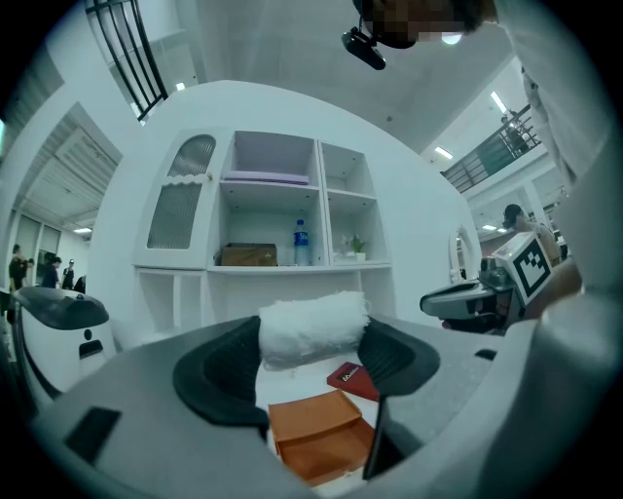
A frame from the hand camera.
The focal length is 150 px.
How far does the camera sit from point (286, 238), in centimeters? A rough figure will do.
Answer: 74
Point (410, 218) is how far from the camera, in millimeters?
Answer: 1001
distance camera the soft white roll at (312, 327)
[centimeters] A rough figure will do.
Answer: 7
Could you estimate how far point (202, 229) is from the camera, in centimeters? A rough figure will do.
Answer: 41
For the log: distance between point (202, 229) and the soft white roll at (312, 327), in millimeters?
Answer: 501
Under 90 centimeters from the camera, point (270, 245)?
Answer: Yes
